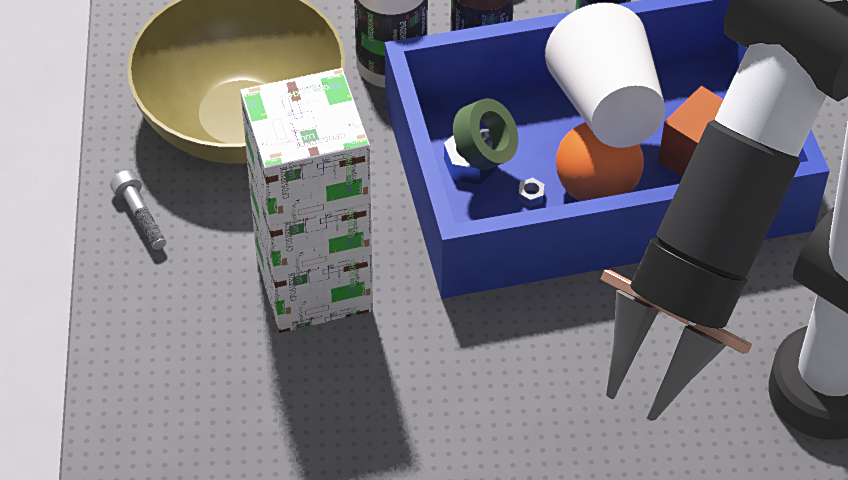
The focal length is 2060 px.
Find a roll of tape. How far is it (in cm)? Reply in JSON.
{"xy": [473, 137], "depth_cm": 158.0}
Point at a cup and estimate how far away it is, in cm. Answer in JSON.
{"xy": [608, 73], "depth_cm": 153.8}
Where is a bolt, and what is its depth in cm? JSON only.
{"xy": [129, 192], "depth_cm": 161.3}
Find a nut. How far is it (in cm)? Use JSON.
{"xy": [533, 187], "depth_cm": 163.2}
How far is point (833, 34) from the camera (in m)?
1.054
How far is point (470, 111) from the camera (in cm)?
158.7
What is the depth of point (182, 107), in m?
1.679
